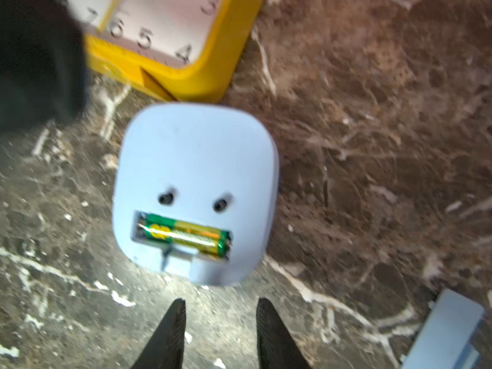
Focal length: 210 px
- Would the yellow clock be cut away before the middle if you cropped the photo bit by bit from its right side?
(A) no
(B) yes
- A
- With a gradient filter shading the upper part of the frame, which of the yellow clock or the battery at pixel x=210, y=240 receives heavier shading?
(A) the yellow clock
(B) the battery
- A
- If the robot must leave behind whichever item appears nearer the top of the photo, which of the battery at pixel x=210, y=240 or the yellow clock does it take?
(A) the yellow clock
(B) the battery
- B
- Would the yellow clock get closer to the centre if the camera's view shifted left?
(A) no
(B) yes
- B
